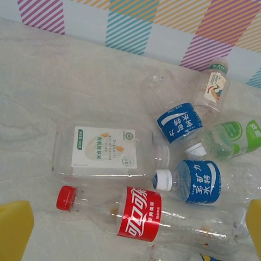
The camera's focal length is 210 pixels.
Q1. Tool tip moves 20 cm along its heading. Still short of the cola bottle seen at (x=140, y=220) afterwards?
a: No
b: Yes
A1. a

Q2. Along the tool's up/down axis, how far is the cola bottle seen at (x=140, y=220) from the gripper's pointing line?
a: up 13.1 cm
b: down 13.1 cm
A2. b

Q3. What's the lateral misalignment of the cola bottle seen at (x=140, y=220) relative to the jaws (cm)?
A3. Right 0.2 cm

